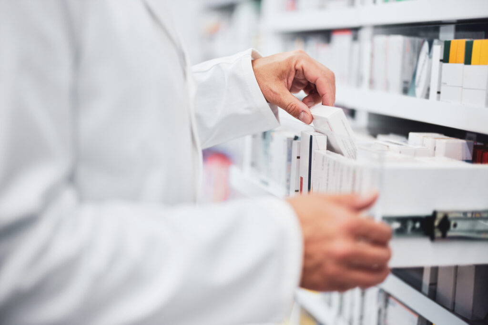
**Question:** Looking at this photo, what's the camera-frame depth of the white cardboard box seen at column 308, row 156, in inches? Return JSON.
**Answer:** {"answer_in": 41.5}

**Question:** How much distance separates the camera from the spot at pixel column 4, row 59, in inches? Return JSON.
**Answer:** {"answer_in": 28.9}

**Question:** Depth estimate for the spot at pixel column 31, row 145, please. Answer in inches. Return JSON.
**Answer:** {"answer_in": 29.3}

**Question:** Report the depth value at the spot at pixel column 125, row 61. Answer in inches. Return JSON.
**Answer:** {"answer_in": 33.2}

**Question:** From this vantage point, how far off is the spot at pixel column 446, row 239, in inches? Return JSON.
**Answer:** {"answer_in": 36.9}

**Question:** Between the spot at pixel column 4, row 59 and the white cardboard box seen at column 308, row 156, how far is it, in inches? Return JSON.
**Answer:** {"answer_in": 19.7}

